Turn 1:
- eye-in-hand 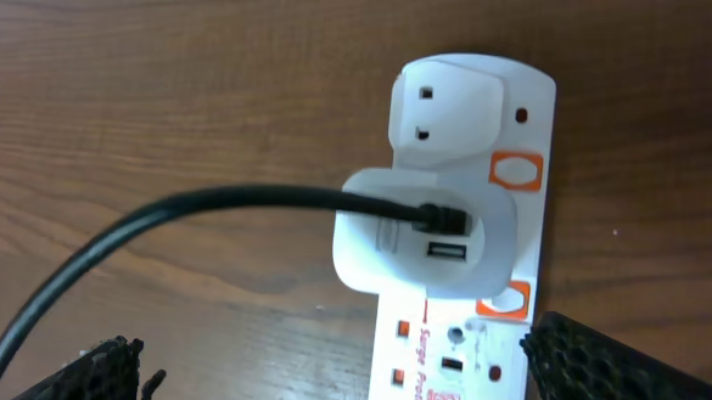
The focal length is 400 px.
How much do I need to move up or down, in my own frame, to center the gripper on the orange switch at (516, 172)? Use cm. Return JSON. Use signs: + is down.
{"down_cm": -1.9}

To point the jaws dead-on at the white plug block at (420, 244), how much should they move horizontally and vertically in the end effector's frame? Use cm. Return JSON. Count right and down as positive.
{"right_cm": 3.7, "down_cm": -0.1}

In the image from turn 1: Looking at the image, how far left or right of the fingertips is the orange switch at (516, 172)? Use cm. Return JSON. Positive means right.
{"right_cm": 8.3}

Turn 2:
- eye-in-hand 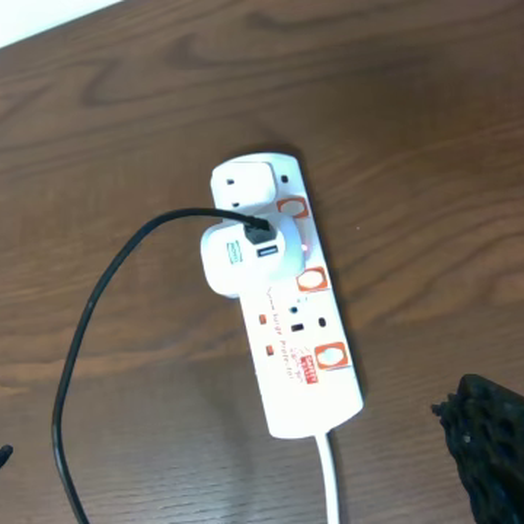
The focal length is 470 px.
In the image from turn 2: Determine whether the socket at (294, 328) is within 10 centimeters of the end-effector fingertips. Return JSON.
{"estimate": false}

